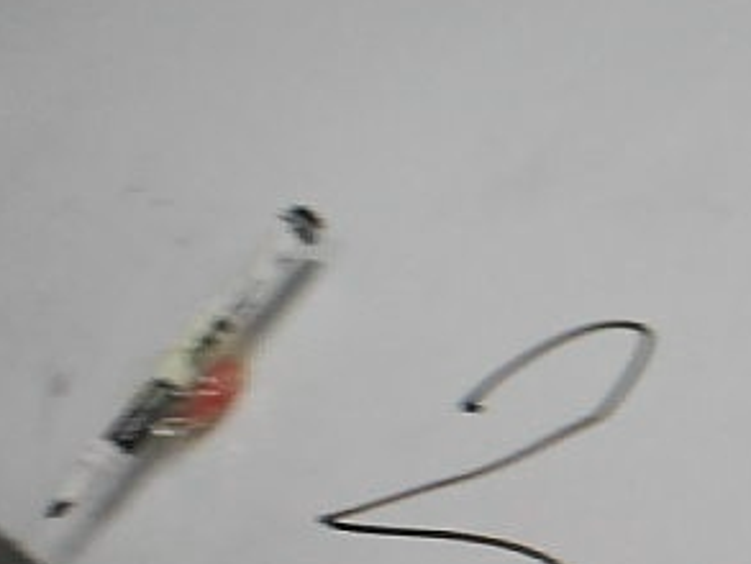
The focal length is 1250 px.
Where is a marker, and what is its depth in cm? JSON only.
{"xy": [190, 388], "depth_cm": 44.0}
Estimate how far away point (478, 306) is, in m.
0.42
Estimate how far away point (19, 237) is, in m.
0.56
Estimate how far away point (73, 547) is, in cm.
44.7
